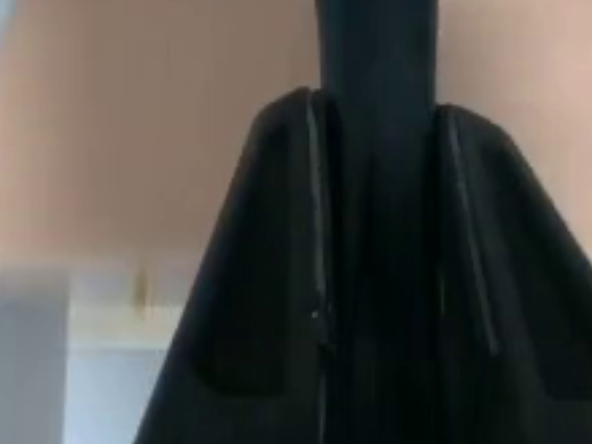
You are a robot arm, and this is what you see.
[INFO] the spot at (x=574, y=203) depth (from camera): 241 mm
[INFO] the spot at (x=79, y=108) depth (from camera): 243 mm
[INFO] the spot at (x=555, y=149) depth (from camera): 243 mm
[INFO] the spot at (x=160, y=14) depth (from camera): 243 mm
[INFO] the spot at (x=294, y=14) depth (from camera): 244 mm
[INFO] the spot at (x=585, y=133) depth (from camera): 243 mm
